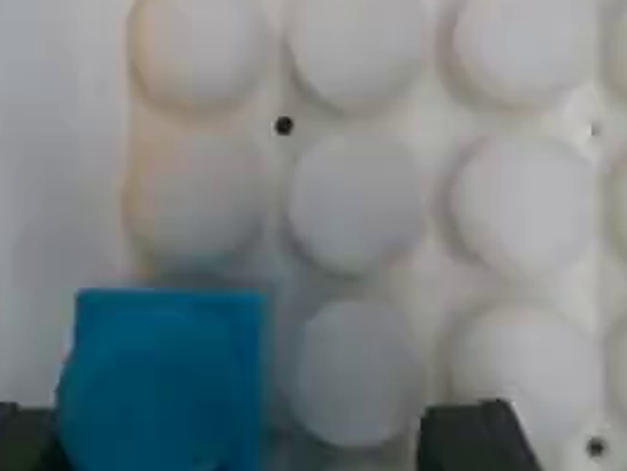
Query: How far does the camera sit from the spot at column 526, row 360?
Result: Somewhere near 172 mm.
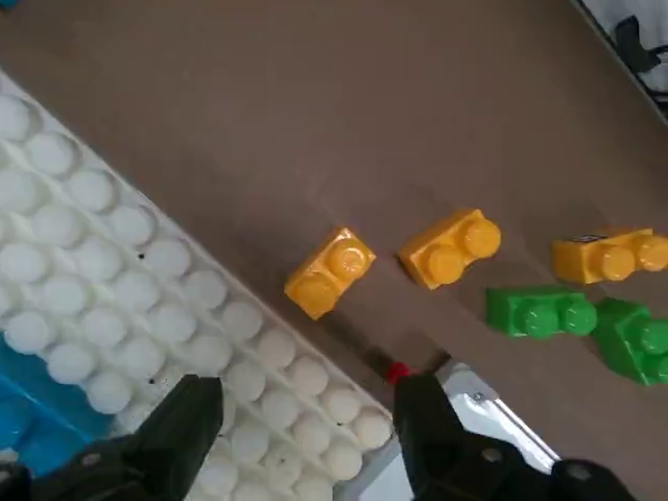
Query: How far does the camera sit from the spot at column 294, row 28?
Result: Somewhere near 296 mm.
